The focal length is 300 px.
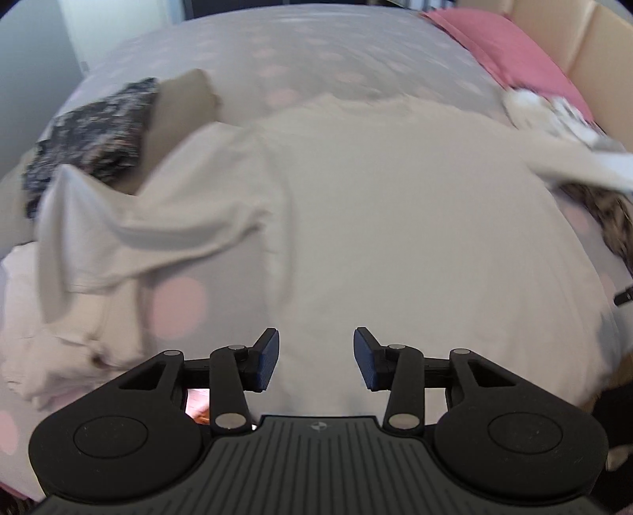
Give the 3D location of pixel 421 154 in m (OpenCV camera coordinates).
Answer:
(0.153, -0.165, 0.402)

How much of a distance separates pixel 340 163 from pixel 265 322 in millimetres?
228

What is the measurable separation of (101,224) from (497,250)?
48.3 cm

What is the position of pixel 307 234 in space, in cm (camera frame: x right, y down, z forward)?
(-1.3, -3.3, 31.7)

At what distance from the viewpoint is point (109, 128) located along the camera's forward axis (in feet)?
0.892

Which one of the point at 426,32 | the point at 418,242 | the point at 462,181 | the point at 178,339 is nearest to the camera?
the point at 178,339

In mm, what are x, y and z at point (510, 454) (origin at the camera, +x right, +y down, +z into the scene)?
(39, 39, 42)

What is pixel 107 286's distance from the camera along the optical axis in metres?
0.244

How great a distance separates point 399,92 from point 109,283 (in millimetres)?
574

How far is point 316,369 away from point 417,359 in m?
0.178

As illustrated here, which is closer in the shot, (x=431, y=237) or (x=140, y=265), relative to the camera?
(x=140, y=265)

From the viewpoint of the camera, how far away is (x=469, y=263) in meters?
0.315

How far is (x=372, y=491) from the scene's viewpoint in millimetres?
41

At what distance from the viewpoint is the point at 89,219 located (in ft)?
0.883

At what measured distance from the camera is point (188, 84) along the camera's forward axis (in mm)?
364

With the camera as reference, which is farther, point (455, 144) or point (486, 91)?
point (486, 91)

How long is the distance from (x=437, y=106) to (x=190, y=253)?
513 millimetres

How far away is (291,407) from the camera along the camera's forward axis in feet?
0.774

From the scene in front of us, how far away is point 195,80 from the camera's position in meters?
0.371

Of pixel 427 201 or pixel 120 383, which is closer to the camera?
pixel 120 383

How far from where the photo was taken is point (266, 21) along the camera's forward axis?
70.4cm

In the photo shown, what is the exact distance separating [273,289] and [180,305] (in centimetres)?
9.8

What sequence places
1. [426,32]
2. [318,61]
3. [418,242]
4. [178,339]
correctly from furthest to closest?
[426,32] → [318,61] → [418,242] → [178,339]
